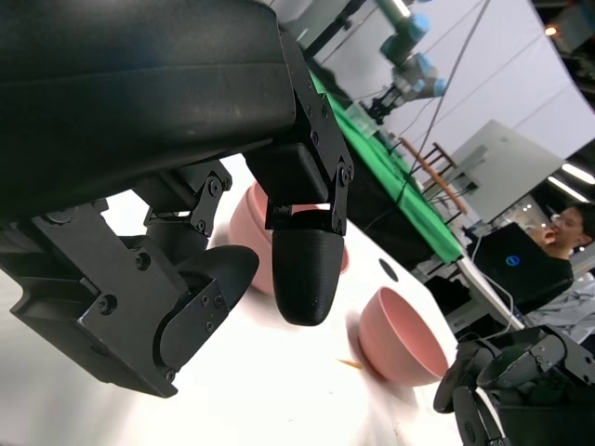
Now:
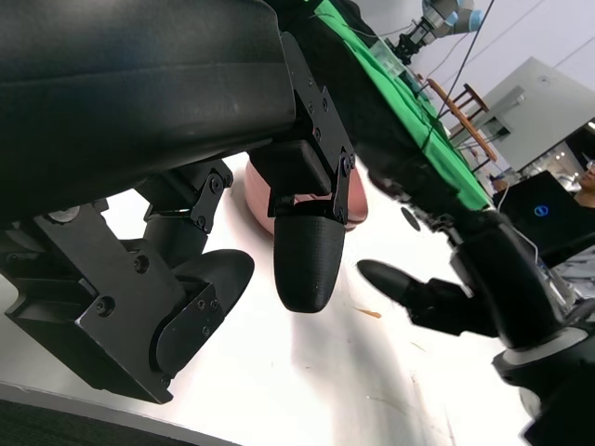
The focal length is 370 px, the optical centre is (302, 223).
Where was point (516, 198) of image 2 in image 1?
[488, 248]
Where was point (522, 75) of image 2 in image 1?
[485, 135]
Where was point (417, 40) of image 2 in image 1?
[389, 103]
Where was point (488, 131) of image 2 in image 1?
[458, 185]
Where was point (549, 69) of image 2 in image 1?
[508, 130]
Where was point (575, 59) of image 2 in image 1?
[530, 121]
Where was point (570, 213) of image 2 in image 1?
[539, 262]
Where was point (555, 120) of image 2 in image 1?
[518, 176]
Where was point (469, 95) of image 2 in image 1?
[438, 153]
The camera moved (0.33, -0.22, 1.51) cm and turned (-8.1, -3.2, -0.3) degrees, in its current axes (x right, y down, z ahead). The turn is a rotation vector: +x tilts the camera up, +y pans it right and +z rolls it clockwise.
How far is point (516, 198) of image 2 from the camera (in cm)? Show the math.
In image 1: (488, 248)
Lens distortion: small
Corrected for the turn = (488, 248) rotated by (8.1, 3.2, 0.3) degrees = (515, 197)
Shift in x = 515 − 516 = -1 px, too small to triangulate
Estimated depth ≈ 156.1 cm
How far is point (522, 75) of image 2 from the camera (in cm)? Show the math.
In image 1: (485, 135)
Lens distortion: small
Corrected for the turn = (485, 135) rotated by (8.1, 3.2, 0.3) degrees = (521, 75)
Shift in x = 521 − 522 = -1 px, too small to triangulate
Estimated depth ≈ 158.5 cm
